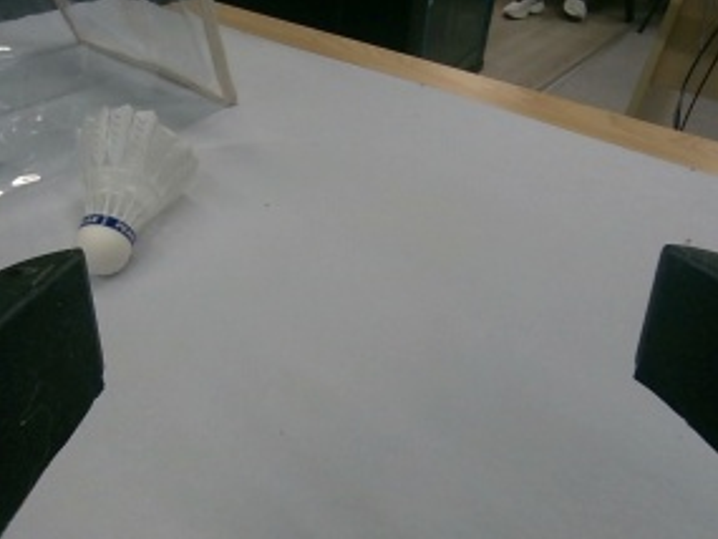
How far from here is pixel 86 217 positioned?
248 millimetres

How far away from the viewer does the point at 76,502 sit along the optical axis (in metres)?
0.17

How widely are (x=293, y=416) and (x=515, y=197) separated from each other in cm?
19.4

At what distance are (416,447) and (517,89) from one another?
0.39 m

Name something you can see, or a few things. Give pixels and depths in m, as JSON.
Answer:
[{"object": "shuttlecock", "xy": [122, 185], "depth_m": 0.258}]

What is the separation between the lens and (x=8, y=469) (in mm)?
62

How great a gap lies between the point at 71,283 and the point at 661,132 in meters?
0.46

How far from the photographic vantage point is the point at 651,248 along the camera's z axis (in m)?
0.29

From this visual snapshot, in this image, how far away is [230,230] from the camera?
28.9 cm

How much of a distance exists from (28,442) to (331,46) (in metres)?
0.54

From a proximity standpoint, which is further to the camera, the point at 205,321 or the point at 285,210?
the point at 285,210

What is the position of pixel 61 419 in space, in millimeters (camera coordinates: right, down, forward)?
(-41, 21, 73)

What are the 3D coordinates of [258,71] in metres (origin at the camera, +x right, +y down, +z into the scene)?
(-0.084, -0.163, 0.449)

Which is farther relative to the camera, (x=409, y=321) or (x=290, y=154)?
(x=290, y=154)

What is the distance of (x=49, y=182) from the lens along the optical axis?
0.32m

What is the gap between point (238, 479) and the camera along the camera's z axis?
18.3 centimetres

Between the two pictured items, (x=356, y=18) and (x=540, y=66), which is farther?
(x=540, y=66)

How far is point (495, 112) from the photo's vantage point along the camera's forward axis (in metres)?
0.41
